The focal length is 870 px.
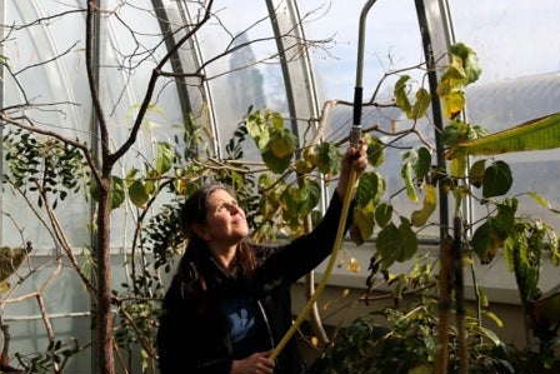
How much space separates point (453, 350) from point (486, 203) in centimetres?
55

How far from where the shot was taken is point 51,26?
261 inches

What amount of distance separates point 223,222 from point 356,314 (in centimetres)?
244

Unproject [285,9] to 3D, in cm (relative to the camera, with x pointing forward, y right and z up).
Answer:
(578, 4, 117)

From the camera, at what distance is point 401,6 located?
465 cm

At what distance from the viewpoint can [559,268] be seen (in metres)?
4.04

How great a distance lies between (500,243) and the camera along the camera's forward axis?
9.33 ft

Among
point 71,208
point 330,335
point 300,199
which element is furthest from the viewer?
point 71,208

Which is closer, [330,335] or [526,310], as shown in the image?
[526,310]

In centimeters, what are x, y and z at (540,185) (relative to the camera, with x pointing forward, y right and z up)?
(412, 125, 0)

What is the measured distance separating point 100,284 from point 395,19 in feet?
8.40

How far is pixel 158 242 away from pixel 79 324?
5.96 ft

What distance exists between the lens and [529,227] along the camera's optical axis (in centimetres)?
298

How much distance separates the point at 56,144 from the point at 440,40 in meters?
2.04

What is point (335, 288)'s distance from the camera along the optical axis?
16.8 feet

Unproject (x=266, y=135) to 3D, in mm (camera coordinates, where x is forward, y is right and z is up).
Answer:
(3633, -53, 212)

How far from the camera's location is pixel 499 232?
9.12 ft

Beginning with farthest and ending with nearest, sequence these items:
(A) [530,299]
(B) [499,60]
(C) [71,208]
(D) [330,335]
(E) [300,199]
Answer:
(C) [71,208] → (D) [330,335] → (B) [499,60] → (E) [300,199] → (A) [530,299]

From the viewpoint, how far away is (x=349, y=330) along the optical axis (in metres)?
2.81

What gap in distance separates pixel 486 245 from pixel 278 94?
347 centimetres

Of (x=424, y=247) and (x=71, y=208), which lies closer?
(x=424, y=247)

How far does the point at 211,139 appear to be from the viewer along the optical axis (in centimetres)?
641

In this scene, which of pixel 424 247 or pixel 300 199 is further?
pixel 424 247
